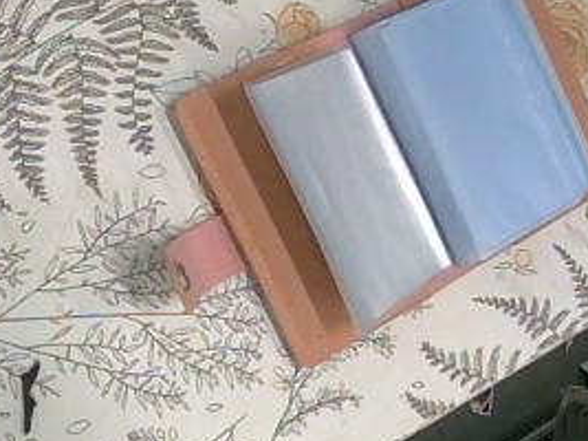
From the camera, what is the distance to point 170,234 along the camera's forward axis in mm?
328

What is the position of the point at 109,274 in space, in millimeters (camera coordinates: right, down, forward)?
(-63, 19, 318)

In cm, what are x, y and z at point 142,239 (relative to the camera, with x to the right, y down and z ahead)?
(-5.2, 0.7, 32.4)

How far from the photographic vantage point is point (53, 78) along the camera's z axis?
12.54 inches

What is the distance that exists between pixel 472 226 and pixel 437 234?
0.014 metres

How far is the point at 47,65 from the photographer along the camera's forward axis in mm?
318

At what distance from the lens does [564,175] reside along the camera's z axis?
375mm

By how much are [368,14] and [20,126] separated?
0.442 feet

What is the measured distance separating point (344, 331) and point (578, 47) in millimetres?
159

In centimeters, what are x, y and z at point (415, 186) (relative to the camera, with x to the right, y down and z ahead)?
(4.5, -1.2, 35.4)

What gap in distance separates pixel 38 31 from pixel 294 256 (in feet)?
0.378

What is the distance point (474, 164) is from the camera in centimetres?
36.0

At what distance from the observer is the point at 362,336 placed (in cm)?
32.2

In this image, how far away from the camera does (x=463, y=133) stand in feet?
1.177

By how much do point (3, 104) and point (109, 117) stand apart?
0.035 m

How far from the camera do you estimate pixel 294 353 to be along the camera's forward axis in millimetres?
338

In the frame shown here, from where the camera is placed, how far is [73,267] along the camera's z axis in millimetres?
314
